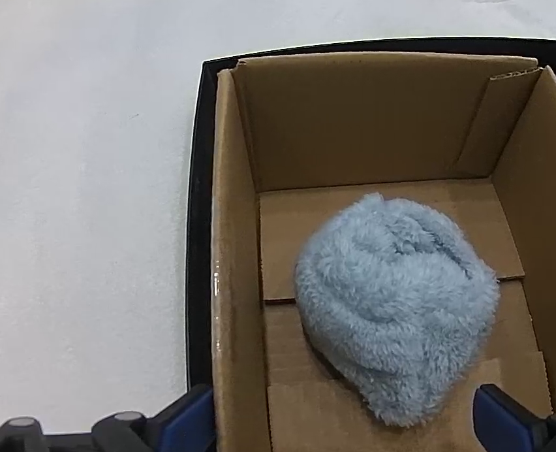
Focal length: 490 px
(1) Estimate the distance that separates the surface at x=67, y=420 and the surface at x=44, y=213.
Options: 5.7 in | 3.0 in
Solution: 5.7 in
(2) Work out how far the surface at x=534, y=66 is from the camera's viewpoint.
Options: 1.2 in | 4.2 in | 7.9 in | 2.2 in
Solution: 7.9 in
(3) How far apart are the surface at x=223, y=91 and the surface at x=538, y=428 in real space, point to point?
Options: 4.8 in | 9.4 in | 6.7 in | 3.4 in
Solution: 6.7 in
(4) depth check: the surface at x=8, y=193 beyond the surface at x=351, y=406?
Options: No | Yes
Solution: Yes
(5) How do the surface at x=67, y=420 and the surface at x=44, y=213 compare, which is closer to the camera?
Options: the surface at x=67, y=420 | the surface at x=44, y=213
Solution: the surface at x=67, y=420
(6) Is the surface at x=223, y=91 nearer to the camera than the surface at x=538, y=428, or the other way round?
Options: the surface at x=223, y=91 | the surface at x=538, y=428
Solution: the surface at x=538, y=428
